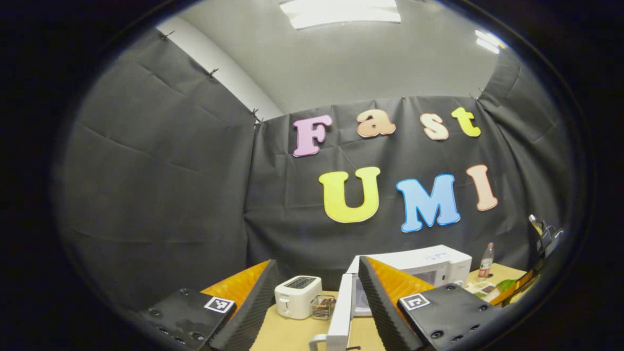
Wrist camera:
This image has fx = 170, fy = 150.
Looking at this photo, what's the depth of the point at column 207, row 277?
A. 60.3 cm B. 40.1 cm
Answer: A
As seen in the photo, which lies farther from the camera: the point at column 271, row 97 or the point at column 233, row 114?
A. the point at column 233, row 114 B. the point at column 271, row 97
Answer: B
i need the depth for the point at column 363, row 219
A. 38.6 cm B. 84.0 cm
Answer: B
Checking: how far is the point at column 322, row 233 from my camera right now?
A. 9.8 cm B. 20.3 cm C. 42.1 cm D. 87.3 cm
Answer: D
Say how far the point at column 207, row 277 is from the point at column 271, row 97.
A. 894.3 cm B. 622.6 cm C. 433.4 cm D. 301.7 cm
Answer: D
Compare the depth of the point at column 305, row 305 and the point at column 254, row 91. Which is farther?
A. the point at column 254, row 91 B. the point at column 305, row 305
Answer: A
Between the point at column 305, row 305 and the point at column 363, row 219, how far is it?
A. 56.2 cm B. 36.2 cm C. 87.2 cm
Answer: A
